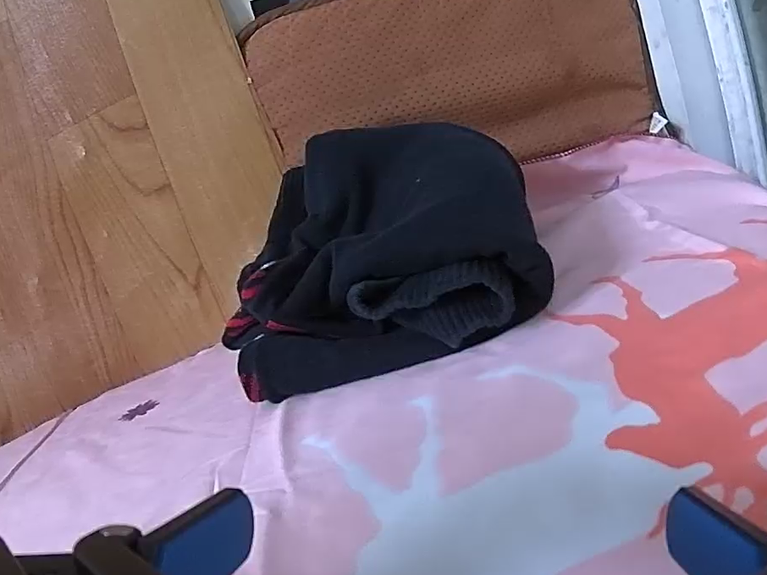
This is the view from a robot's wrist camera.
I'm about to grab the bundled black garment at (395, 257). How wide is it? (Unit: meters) 0.159 meters
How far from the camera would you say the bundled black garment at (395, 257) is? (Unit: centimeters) 30.2 centimeters
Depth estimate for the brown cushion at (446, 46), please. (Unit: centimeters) 45.6 centimeters
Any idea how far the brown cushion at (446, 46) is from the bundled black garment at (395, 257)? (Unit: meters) 0.249 meters
